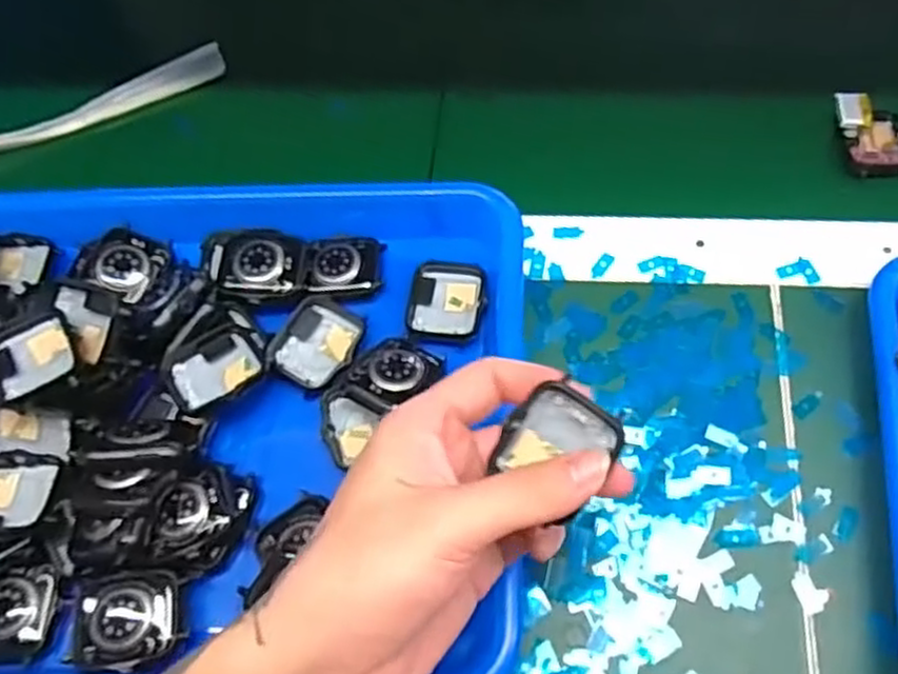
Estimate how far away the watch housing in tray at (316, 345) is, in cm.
37.3
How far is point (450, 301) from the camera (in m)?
0.381
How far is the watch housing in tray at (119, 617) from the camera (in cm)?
31.3
